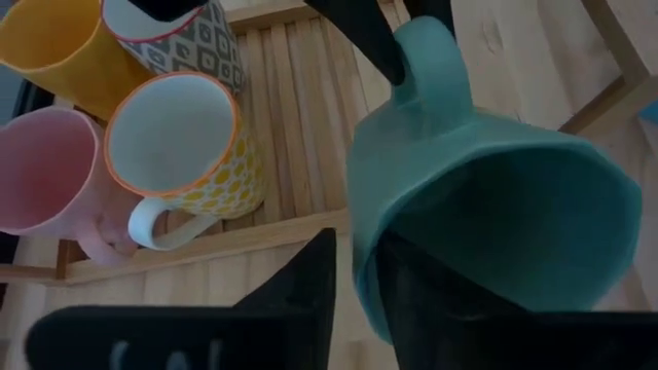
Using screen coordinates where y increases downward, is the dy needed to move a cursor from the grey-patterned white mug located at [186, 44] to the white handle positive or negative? positive
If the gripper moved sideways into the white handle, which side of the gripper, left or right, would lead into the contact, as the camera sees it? left
